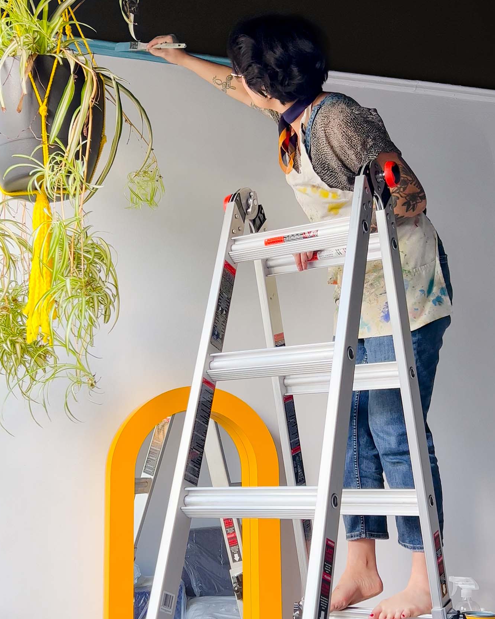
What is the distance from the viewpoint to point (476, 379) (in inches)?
101

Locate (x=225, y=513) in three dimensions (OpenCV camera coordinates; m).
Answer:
(-0.04, 0.38, 1.36)

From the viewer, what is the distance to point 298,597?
7.17 ft

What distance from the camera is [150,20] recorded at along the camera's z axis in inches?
94.3

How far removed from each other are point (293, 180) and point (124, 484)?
963 millimetres

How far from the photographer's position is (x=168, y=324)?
225 cm

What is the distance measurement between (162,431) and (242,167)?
92cm

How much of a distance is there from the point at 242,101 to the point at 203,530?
1.37 meters

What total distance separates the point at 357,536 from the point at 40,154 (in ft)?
3.81

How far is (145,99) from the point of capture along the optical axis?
2.37m

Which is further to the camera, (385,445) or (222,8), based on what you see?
(222,8)

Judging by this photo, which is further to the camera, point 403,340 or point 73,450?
point 73,450

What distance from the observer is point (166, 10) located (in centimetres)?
241

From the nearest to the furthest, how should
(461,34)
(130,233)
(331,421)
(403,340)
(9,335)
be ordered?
1. (331,421)
2. (403,340)
3. (9,335)
4. (130,233)
5. (461,34)

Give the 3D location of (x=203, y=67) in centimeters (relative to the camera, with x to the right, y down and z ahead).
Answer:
(-14, -76, 225)

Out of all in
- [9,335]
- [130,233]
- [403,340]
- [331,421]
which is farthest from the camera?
[130,233]

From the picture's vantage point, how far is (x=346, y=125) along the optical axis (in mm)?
1718

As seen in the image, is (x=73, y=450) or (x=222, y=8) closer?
(x=73, y=450)

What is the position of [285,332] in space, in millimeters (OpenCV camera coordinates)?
(127, 77, 2388)

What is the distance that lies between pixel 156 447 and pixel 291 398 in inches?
19.6

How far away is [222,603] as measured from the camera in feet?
7.00

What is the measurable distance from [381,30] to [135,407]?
166cm

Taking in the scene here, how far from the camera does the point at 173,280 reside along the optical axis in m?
2.29
